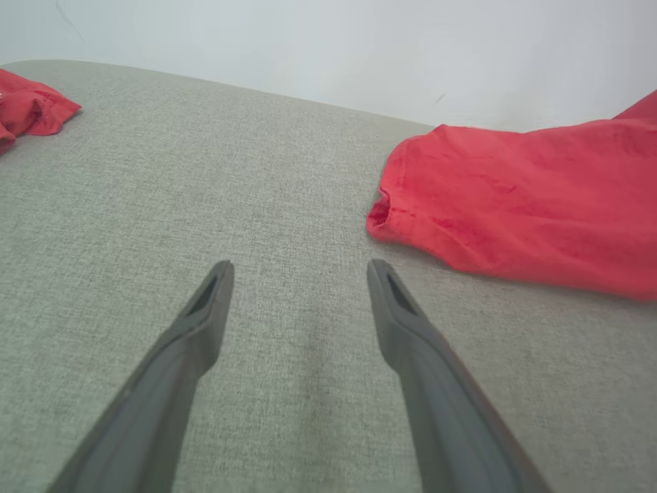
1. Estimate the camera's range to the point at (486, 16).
The depth is 20.2 in.
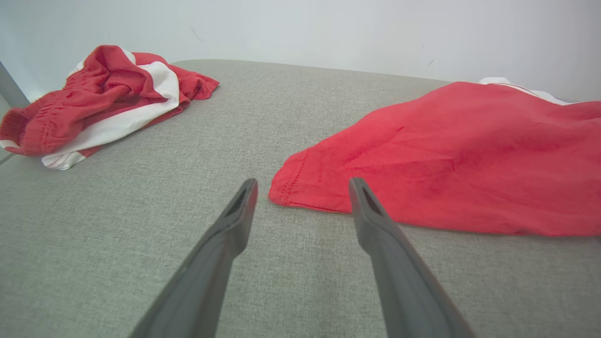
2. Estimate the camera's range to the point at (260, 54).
The depth is 22.9 in.
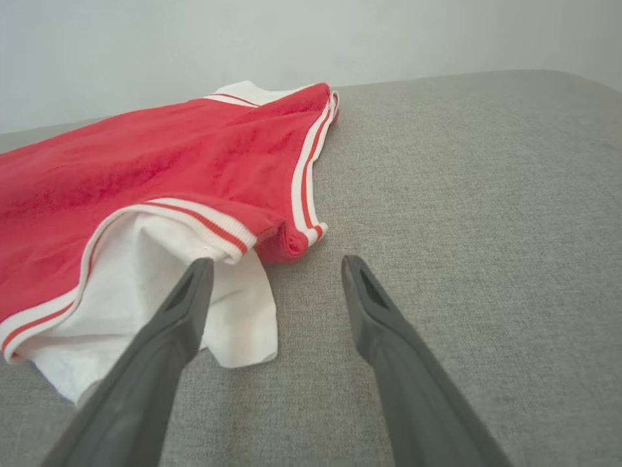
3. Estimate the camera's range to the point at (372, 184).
The depth is 8.9 in.
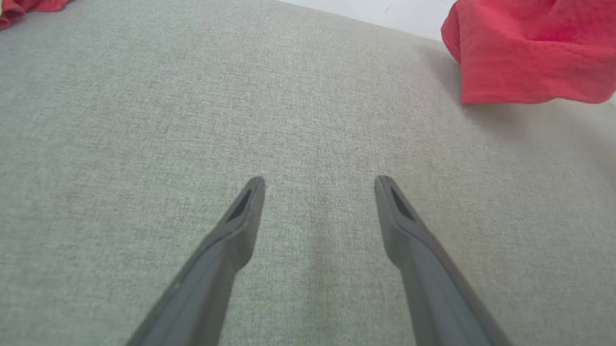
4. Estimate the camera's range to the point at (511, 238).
The depth is 7.1 in.
